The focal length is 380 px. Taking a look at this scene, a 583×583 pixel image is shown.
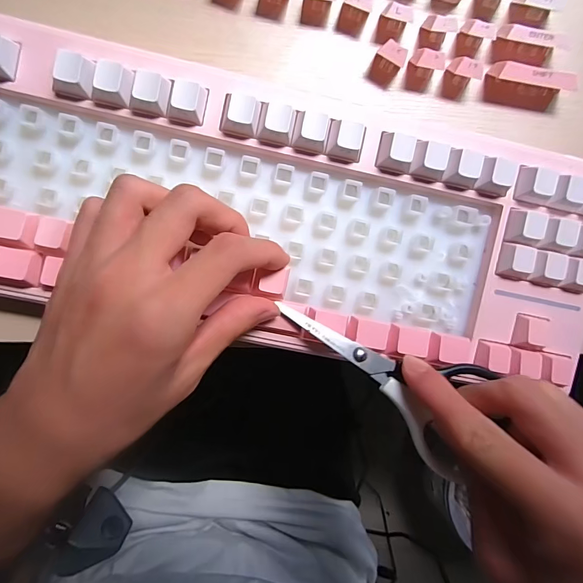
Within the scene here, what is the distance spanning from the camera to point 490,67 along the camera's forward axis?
242mm

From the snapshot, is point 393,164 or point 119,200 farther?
point 393,164

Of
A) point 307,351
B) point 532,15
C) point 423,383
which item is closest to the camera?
point 423,383

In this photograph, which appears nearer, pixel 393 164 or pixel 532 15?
pixel 393 164

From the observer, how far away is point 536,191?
0.208 m

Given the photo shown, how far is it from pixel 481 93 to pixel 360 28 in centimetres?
8.6

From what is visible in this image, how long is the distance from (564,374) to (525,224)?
92 millimetres

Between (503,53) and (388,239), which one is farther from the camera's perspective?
(503,53)

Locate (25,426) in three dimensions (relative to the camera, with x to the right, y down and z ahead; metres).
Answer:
(-0.106, 0.053, 0.143)

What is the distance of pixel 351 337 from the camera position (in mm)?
206

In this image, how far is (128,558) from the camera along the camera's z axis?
34.4 centimetres

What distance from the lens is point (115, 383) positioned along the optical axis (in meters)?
0.140

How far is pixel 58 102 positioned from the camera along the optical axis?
17.9 cm

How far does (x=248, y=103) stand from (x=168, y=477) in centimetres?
37.2

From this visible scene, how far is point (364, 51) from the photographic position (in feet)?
0.770

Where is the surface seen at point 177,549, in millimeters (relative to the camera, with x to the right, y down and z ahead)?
(-108, 240, 351)

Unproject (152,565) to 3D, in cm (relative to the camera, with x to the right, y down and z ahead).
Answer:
(-12.8, 24.7, 34.0)

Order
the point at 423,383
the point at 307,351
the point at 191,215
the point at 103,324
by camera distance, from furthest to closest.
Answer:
the point at 307,351 → the point at 423,383 → the point at 191,215 → the point at 103,324

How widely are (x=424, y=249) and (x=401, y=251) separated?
0.013 metres

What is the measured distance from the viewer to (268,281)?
0.639ft

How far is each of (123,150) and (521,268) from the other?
0.222m

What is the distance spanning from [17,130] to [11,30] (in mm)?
45

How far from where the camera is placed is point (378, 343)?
0.208 meters
